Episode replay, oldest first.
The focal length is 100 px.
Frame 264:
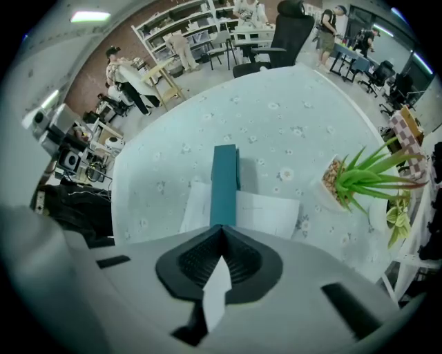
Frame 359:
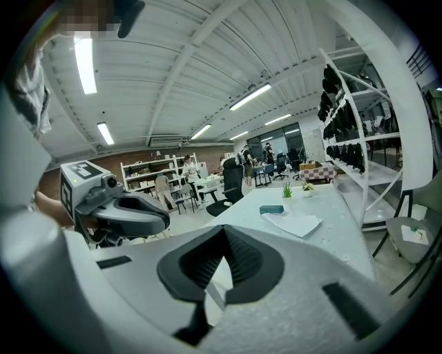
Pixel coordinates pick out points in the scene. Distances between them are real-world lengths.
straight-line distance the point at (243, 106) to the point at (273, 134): 2.45 m.
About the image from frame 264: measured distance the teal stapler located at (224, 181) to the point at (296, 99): 0.25 m.
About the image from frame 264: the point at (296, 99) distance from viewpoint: 0.17 m.
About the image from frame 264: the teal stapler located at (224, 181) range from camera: 0.11 m.
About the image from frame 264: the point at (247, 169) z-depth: 0.16 m.
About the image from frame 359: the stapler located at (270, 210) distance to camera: 0.43 m.
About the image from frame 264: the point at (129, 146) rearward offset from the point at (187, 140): 0.07 m.
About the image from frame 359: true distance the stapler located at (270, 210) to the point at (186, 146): 5.00 m.
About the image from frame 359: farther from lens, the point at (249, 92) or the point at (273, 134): The point at (273, 134).
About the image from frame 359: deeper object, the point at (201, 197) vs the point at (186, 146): The point at (186, 146).
